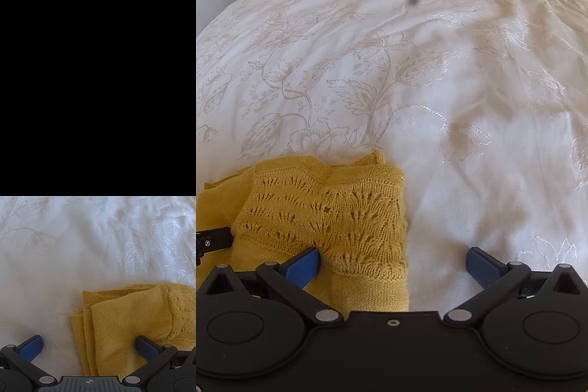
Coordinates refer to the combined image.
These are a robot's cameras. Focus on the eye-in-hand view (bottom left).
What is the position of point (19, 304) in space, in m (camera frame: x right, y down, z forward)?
(-0.072, 0.009, 0.120)

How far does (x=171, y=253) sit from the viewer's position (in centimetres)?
18.6

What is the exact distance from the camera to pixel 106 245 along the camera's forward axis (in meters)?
0.159

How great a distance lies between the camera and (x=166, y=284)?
14.5 cm

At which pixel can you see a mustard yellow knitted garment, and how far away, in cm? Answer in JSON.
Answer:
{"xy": [130, 313], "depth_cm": 12.0}

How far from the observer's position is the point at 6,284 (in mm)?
124

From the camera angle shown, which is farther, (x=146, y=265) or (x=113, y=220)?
(x=113, y=220)

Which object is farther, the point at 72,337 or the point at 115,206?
the point at 115,206

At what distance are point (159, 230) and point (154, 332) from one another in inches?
6.63

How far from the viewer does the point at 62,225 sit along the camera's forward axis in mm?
161

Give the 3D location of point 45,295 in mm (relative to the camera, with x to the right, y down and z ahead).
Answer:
(-49, 1, 128)

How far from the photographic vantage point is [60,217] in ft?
0.549

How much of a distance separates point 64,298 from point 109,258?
0.064 meters

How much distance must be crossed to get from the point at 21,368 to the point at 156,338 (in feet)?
0.364

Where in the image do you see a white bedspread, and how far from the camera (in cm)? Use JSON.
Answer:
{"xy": [32, 261], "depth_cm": 13.7}

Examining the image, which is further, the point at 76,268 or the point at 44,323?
the point at 76,268

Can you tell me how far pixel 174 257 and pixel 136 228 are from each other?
6.9 centimetres

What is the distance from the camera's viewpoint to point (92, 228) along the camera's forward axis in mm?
167

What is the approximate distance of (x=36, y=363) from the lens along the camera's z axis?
104mm
